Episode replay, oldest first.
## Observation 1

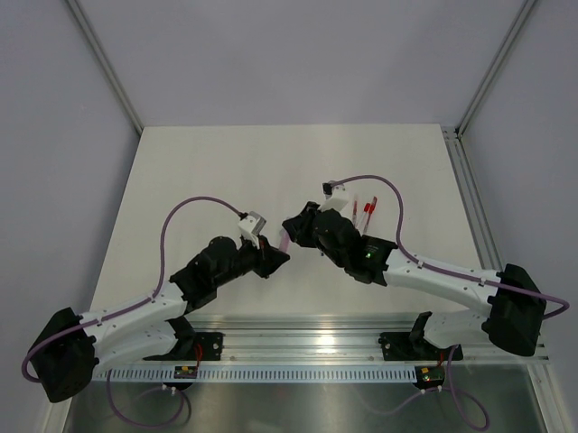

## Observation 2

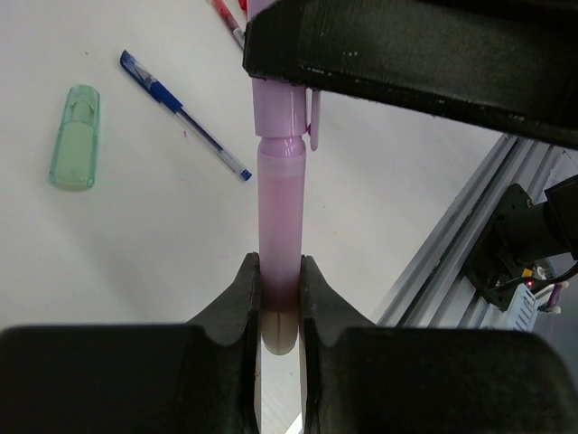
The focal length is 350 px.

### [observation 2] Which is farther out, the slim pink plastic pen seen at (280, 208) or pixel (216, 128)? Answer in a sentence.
It would be pixel (216, 128).

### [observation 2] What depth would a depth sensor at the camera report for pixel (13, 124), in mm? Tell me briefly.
Roughly 243 mm.

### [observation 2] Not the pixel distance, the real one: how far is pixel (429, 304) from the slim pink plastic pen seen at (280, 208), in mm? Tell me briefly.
Roughly 311 mm in a straight line.

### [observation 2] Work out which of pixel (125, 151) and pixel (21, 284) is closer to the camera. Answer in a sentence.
It looks like pixel (21, 284) is nearer.

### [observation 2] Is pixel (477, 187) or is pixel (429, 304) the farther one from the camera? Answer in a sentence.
Pixel (477, 187) sits farther back.

